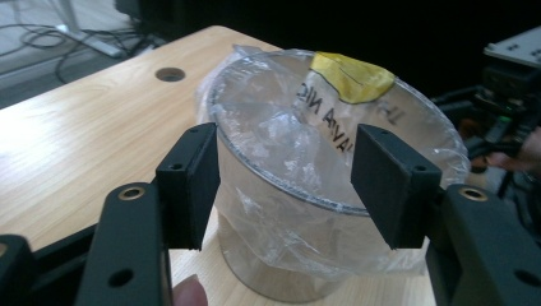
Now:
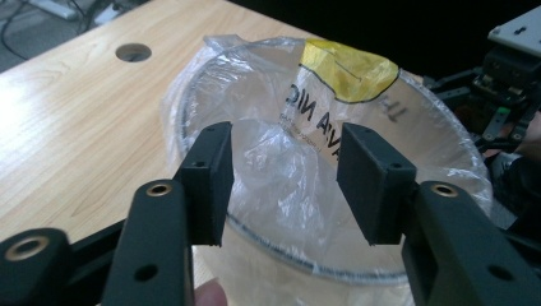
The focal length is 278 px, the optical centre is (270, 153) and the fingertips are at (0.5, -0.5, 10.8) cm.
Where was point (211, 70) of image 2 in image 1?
[237, 66]
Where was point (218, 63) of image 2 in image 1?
[243, 62]
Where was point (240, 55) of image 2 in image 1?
[261, 59]
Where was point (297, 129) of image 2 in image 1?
[306, 119]
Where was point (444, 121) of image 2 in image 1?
[436, 121]
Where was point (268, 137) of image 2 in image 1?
[279, 114]
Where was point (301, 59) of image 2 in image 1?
[311, 65]
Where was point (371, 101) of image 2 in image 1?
[371, 103]
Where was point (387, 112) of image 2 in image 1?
[386, 116]
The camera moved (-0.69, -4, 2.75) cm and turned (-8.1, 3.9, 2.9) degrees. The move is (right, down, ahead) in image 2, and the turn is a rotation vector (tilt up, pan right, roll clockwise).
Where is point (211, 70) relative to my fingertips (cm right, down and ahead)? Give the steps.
In image 1: (237, 66)
Lens distortion: small
Corrected for the turn = (237, 66) rotated by (8.1, -3.9, -2.9) degrees = (209, 22)
Shift in y = 22 - 70 = -48 px
Pixels from centre = 22 - 153 = -131 px
Depth = (focal length × move down - pixels from centre × move ahead) / shift = (278 × (-4) - (-131) × 2.75) / (-48) = (-1112 - (-360.25)) / (-48) = -751.75 / (-48) = 15.7 cm
Right of the camera = (x - centre x) × depth / focal length = (211 - 270) × 15.7 / 278 = -3.3 cm
Down from the camera = (y - centre y) × depth / focal length = (70 - 153) × 15.7 / 278 = -4.7 cm
Offset = (right, down, depth) - fingertips = (-3.3, -4.7, 15.7) - (0.5, -0.5, 10.8) = (-3.8, -4.2, 4.9) cm
Between the fingers? no
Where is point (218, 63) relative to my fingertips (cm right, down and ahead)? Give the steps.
In image 1: (243, 62)
Lens distortion: small
Corrected for the turn = (243, 62) rotated by (8.1, -3.9, -2.9) degrees = (216, 17)
Shift in y = 17 - 63 = -46 px
Pixels from centre = 17 - 153 = -136 px
Depth = (focal length × move down - pixels from centre × move ahead) / shift = (278 × (-4) - (-136) × 2.75) / (-46) = (-1112 - (-374)) / (-46) = -738 / (-46) = 16.0 cm
Right of the camera = (x - centre x) × depth / focal length = (218 - 270) × 16.0 / 278 = -3.0 cm
Down from the camera = (y - centre y) × depth / focal length = (63 - 153) × 16.0 / 278 = -5.2 cm
Offset = (right, down, depth) - fingertips = (-3.0, -5.2, 16.0) - (0.5, -0.5, 10.8) = (-3.5, -4.7, 5.2) cm
Between the fingers? no
